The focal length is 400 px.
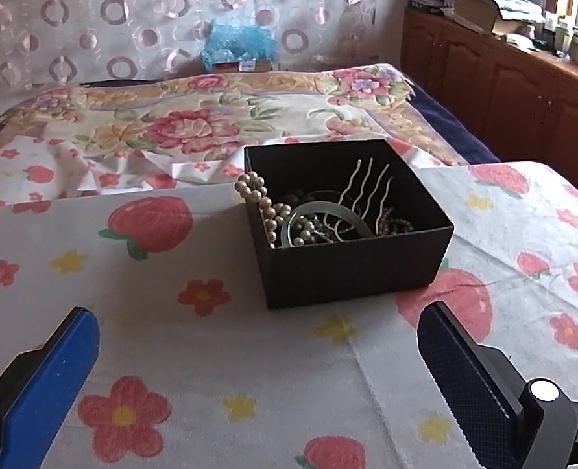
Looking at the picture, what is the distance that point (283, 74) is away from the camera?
1.370 meters

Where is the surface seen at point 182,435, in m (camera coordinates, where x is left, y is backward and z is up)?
(0.056, -0.195, -0.112)

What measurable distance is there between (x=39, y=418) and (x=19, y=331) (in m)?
0.213

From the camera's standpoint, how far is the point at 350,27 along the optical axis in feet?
6.382

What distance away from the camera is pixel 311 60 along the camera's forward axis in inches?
80.74

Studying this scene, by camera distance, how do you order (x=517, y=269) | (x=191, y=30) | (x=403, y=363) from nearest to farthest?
(x=403, y=363) < (x=517, y=269) < (x=191, y=30)

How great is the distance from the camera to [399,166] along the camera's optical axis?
1.046ft

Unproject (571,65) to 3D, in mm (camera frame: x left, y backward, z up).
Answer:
(-1178, -1225, 650)

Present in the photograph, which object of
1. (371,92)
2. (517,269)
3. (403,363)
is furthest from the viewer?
(371,92)

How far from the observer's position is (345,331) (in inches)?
10.16

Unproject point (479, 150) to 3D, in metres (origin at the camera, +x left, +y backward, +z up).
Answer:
(-0.568, -1.068, 0.235)

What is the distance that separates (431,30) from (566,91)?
0.947m

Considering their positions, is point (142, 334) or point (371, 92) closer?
point (142, 334)

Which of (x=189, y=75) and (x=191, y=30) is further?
(x=189, y=75)

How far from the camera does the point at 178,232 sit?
324mm

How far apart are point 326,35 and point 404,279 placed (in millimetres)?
2041

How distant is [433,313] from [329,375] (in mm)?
142

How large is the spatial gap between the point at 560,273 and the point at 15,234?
1.622 feet

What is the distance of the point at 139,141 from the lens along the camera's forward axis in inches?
39.75

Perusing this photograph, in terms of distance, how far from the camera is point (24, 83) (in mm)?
1692

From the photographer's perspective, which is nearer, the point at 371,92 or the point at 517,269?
the point at 517,269

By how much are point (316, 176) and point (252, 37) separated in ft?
5.890

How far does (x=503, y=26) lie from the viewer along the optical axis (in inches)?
55.40
